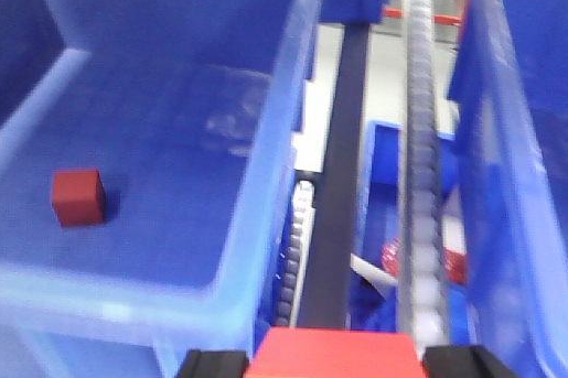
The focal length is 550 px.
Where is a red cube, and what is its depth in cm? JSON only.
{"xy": [76, 191], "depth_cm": 46.1}
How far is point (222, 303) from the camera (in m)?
0.24
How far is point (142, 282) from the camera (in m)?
0.45
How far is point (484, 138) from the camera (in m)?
0.46
